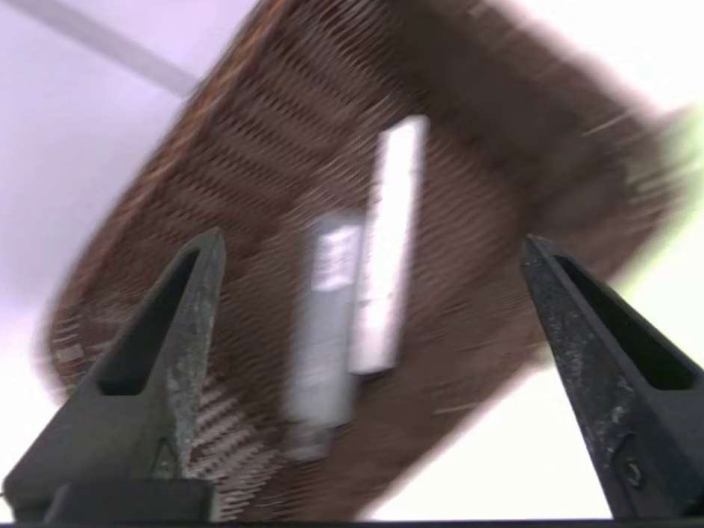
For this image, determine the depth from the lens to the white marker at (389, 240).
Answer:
292 mm
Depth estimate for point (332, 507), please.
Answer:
217 mm
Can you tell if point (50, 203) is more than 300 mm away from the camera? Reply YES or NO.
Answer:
NO
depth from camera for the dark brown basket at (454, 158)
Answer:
285 mm
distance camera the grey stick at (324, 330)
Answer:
292 mm
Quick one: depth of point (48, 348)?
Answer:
266 mm
